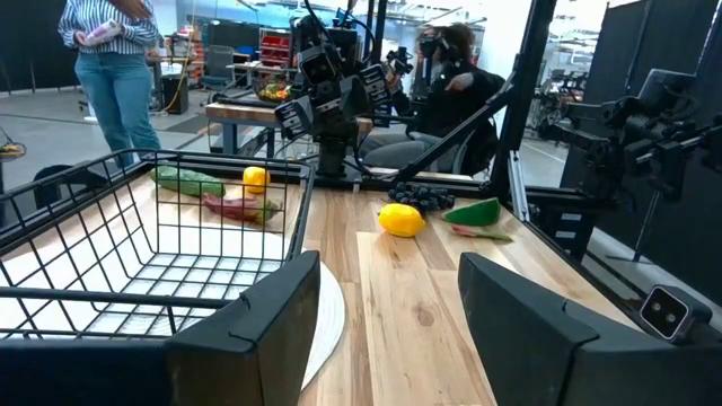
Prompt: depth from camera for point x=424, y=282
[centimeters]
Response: 45.6 centimeters.

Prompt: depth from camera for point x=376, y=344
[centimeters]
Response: 34.7 centimeters.

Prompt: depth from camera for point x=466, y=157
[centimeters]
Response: 212.7 centimeters.

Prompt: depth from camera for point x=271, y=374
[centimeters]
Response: 6.3 centimeters.

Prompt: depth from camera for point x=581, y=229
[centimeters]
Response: 80.4 centimeters.

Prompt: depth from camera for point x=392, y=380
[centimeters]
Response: 31.0 centimeters.

